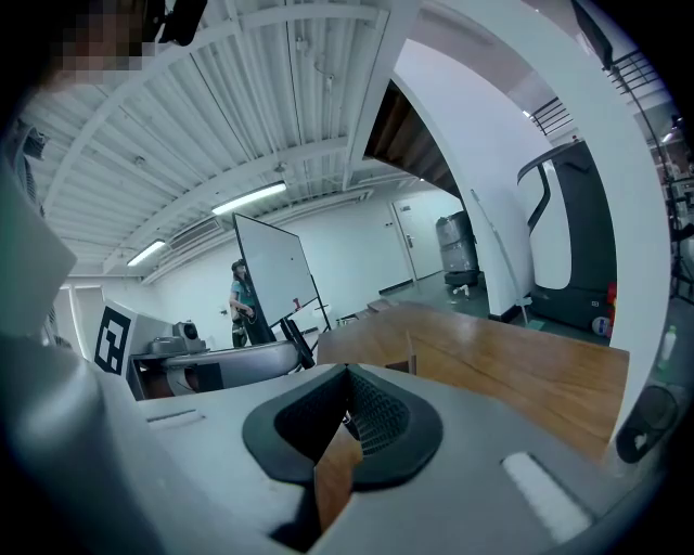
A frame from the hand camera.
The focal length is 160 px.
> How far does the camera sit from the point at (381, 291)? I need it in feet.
11.6 feet
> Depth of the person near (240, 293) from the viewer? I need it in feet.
6.2 feet
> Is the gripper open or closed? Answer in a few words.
It looks partly open.
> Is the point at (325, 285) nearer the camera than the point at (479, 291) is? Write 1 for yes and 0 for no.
0
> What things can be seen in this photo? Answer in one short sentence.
There is a gripper, a brown wooden surface, a whiteboard, a person, a door, ceiling lights and a black-and-white square marker.
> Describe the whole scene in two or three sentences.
This is a wide, fisheye view of a large indoor workspace with white walls and a ribbed white ceiling. A grey gripper with dark padding is in the foreground, with a brown wooden surface just beyond it. Farther back, someone stands beside a whiteboard on a stand, and there is a pale door in the far wall.
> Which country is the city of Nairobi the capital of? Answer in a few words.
Kenya.
